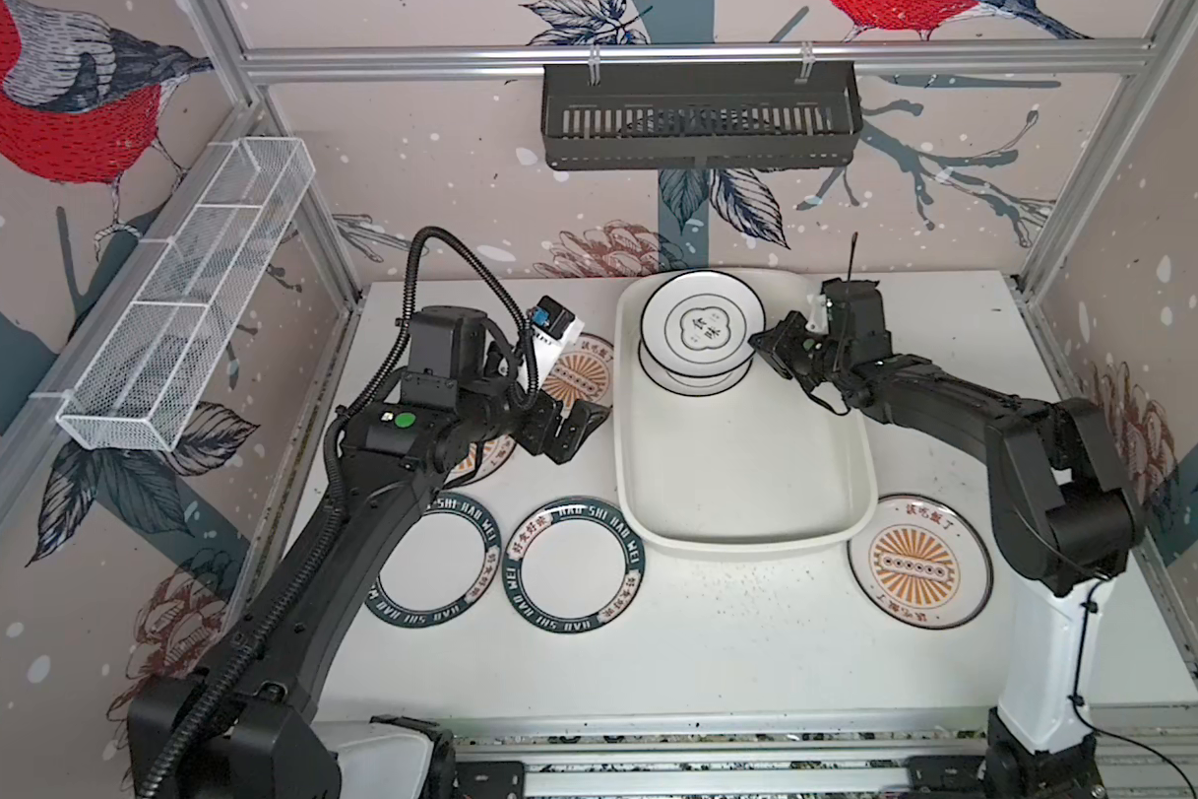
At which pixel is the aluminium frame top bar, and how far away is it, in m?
(1045, 56), 0.940 m
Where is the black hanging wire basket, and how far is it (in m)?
(593, 117), 0.956 m
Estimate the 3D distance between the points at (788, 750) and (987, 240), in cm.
86.1
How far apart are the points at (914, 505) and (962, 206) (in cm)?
50.5
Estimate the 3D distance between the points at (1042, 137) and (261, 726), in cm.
115.1
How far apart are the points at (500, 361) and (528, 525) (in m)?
0.31
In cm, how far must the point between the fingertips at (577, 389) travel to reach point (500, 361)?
10.7
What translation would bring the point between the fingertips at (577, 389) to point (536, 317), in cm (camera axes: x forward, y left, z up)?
-12.7, 2.4, 7.5
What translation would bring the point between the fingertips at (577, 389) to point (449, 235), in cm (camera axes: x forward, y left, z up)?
-14.9, 10.0, 14.8
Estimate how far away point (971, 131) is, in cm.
106.0
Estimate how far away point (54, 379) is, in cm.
65.3
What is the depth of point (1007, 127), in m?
1.04
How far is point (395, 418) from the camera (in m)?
0.57
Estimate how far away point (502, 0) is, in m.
0.91
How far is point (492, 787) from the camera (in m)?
0.75
